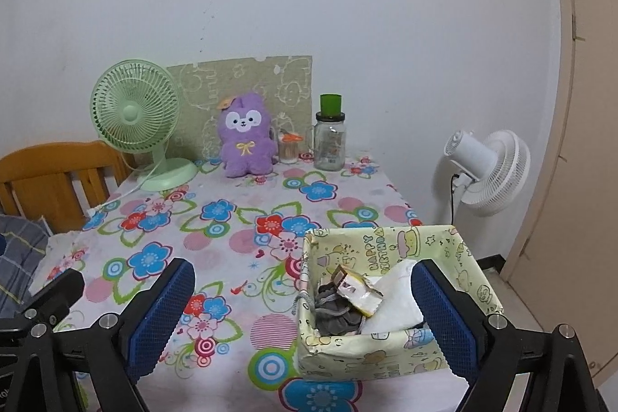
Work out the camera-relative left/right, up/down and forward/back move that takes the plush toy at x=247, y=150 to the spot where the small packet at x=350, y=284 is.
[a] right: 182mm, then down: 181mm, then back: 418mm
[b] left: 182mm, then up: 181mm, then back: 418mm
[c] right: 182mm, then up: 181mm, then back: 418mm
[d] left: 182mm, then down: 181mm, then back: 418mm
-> a
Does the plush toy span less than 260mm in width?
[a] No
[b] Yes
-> b
